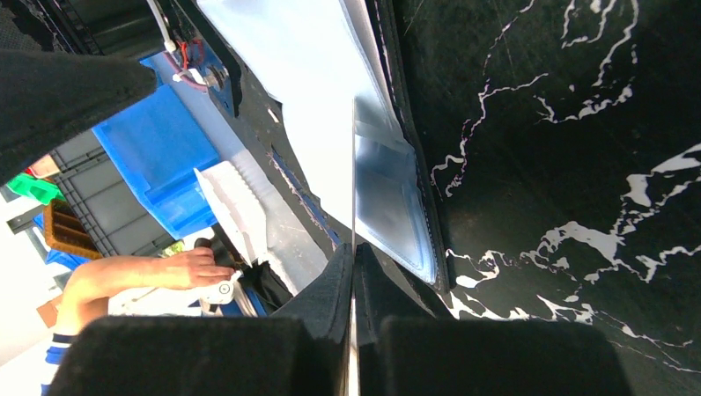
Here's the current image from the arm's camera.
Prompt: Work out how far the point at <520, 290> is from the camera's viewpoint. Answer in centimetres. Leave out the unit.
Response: 13.6

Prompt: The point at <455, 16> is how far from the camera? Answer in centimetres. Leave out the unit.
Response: 9.3

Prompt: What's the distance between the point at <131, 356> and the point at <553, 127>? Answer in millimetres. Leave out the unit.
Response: 92

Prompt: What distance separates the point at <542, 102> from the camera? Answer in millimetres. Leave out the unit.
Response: 87

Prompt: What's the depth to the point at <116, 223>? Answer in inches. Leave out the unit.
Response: 80.3

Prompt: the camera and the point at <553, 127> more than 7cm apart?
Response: Yes

